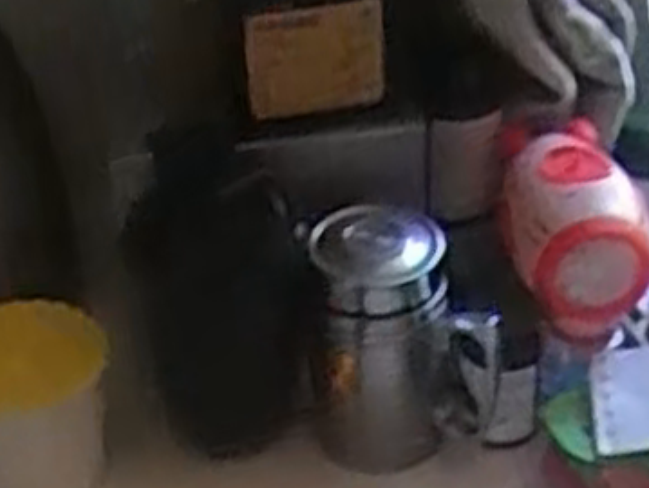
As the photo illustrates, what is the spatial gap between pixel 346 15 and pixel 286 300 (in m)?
0.19

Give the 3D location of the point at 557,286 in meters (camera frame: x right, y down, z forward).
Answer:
(0.125, 0.023, 0.723)

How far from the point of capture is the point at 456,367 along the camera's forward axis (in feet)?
2.41

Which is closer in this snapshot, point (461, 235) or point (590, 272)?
point (590, 272)

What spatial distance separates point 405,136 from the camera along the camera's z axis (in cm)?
77.5

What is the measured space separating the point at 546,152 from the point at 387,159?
0.09 m

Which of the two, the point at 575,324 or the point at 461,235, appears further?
the point at 461,235

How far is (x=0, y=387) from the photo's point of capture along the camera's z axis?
0.69 meters

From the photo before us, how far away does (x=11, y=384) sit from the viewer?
684mm

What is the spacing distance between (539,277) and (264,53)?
7.53 inches

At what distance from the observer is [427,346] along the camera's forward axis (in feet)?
2.37

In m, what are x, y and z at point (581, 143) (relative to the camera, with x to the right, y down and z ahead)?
(0.151, -0.059, 0.785)

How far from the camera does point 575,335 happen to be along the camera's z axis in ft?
2.45

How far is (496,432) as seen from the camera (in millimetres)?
760

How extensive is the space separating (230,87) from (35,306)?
0.827ft

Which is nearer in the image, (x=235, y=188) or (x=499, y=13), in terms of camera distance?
(x=235, y=188)

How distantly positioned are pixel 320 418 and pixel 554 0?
0.27 m

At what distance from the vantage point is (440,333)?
717 millimetres

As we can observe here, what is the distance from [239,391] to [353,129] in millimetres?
228

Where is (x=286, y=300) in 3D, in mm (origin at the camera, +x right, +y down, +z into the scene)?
(-23, 35, 821)

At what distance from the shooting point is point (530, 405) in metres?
0.76
